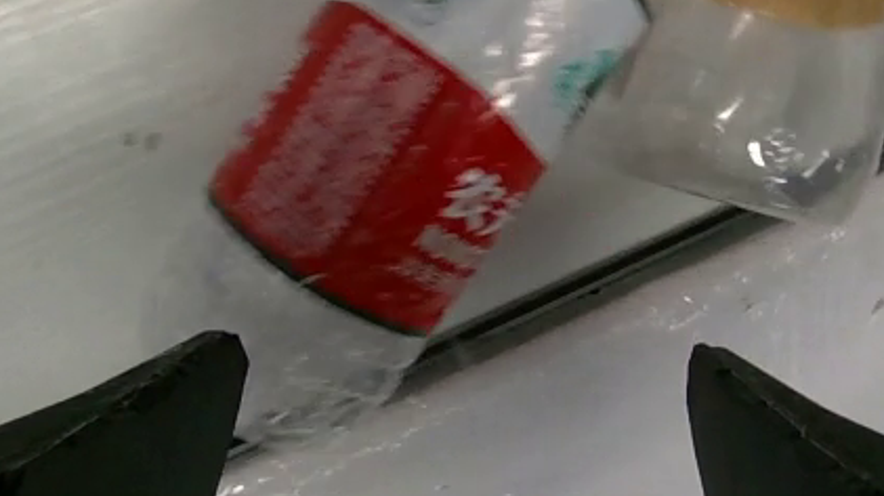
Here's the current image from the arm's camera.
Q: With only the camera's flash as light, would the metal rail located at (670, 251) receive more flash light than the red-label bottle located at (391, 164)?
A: no
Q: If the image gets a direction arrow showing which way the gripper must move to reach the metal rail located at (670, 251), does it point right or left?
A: right
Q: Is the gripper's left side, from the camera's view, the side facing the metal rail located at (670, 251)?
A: no
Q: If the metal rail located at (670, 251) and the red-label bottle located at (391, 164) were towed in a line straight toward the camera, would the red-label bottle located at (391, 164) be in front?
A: yes
